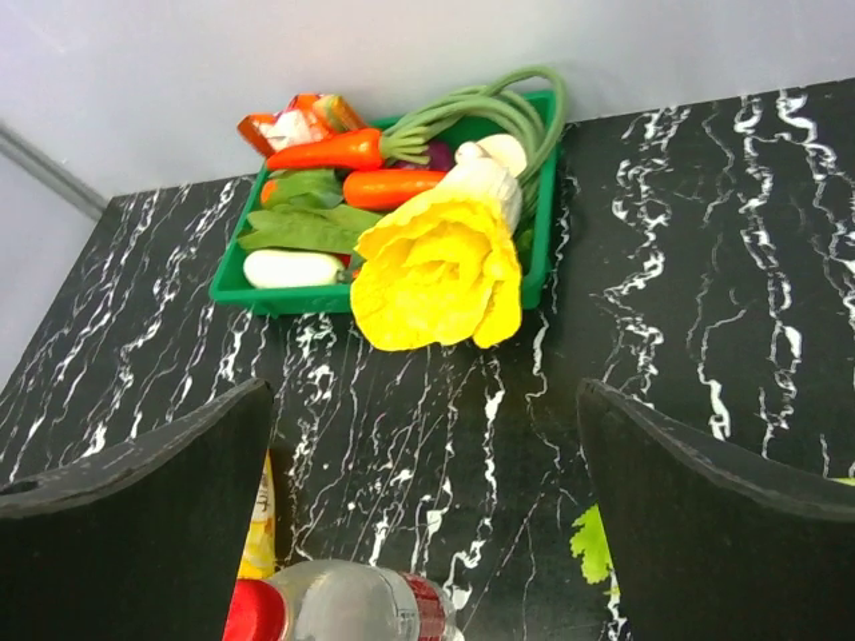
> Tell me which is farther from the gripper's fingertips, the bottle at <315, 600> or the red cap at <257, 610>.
The bottle.
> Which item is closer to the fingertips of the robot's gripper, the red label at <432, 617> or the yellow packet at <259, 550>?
The red label.
